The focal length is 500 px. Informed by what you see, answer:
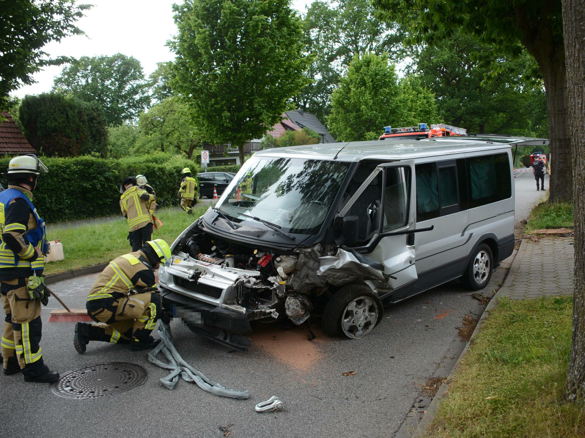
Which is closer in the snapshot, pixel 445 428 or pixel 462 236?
pixel 445 428

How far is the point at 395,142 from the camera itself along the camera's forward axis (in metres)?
7.83

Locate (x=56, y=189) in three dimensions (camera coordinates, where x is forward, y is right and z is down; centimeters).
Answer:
(1664, -766, -95)

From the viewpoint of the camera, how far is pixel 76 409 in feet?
14.0

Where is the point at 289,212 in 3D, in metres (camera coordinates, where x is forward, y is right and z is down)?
(5.77, -0.03, -0.07)

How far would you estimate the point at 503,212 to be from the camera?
769 cm

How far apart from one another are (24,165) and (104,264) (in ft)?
17.6

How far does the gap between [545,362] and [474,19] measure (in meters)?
9.74

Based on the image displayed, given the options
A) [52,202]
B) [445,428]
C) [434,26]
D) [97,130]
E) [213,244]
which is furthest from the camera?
[97,130]

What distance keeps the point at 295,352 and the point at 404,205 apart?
2.15m

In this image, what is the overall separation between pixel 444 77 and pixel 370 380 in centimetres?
4854

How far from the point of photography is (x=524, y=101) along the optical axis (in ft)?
156

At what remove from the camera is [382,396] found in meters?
4.36

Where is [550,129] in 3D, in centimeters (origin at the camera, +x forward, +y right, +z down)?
(1312, 685, -240)

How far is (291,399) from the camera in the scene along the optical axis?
4352mm

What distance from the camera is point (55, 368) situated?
5.10 m

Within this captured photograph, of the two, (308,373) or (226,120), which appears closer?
(308,373)

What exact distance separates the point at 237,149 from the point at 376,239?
44.2 metres

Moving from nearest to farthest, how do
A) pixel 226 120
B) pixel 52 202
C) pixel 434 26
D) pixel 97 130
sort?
1. pixel 434 26
2. pixel 52 202
3. pixel 226 120
4. pixel 97 130

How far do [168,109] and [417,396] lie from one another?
42.0 metres

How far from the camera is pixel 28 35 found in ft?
37.3

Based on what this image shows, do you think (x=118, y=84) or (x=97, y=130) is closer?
(x=97, y=130)

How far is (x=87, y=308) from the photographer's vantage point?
5.16m
